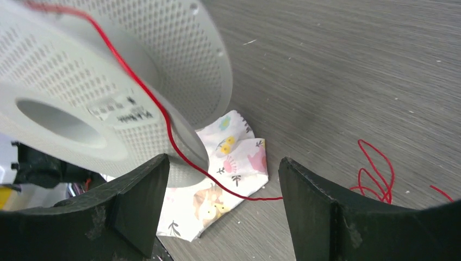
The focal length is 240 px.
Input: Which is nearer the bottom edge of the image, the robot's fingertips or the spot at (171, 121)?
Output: the robot's fingertips
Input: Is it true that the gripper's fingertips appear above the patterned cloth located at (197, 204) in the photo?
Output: yes
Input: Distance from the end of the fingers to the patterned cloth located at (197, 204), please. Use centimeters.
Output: 23.0
